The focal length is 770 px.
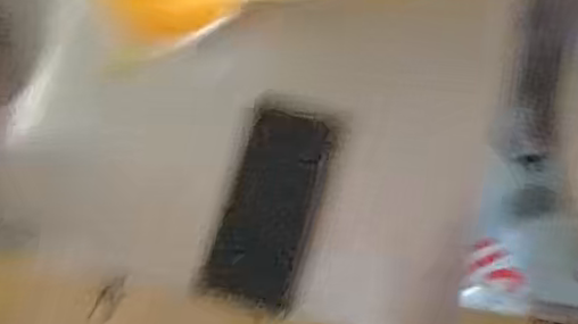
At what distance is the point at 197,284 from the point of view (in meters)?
0.602

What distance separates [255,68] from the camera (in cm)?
69.5

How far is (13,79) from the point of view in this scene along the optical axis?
71.3 cm

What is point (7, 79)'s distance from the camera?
0.709 metres

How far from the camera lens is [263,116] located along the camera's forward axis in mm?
596

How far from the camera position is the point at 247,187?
1.970 feet

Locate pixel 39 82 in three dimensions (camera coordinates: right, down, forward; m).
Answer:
(-0.210, -0.069, 0.680)

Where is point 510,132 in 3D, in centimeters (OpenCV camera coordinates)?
(26.4, -3.5, 88.8)

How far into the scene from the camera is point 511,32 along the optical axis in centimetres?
63.3

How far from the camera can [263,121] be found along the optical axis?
0.597 metres

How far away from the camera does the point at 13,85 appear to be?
28.10 inches
